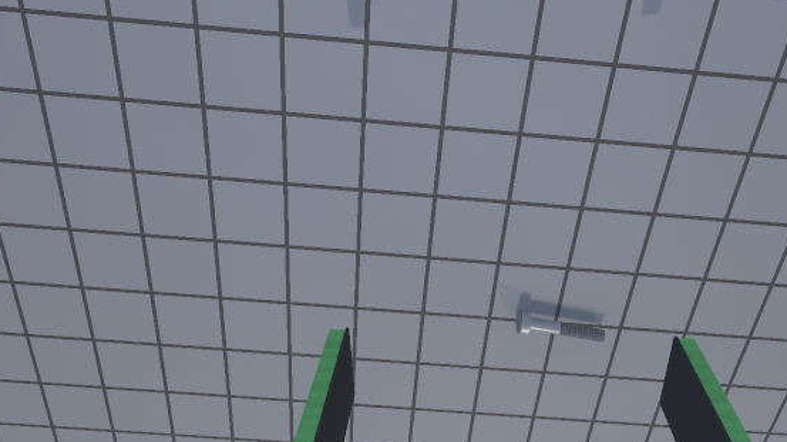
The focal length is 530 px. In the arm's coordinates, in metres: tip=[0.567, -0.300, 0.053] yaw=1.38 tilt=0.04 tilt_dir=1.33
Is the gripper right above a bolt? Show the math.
Bolt: at (555, 327)
Where the gripper would land: (484, 212)
Gap right in the picture ≈ 0.024 m
Gap up in the picture ≈ -0.039 m
Picture right, in the arm's axes = (cos(yaw), sin(yaw)) = (cos(1.38), sin(1.38)) = (0.190, 0.982)
Picture up, in the arm's axes = (-sin(yaw), cos(yaw)) = (-0.982, 0.190)
Move = gap right × picture right + gap up × picture up = 0.024 × (0.190, 0.982) + (-0.039) × (-0.982, 0.190) = (0.043, 0.016) m
New position = tip + move = (0.567, -0.300) + (0.043, 0.016) = (0.610, -0.284) m
Length of the move = √(0.043² + 0.016²) = 0.046 m
Lined up (within 0.02 m)? 0.046 ≥ 0.02, so no
